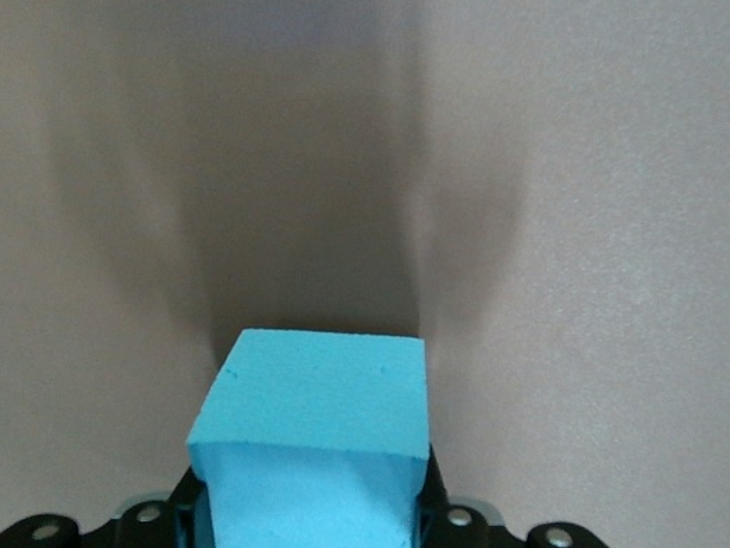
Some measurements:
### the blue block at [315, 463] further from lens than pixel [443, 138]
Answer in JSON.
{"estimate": false}

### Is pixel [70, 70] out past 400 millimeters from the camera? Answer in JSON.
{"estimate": false}

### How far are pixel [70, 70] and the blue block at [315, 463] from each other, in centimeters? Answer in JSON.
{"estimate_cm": 14.1}

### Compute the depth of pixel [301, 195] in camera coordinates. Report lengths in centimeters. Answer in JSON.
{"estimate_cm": 16.7}

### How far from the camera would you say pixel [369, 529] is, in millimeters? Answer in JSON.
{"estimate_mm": 127}

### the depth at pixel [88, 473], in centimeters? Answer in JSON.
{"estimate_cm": 22.9}

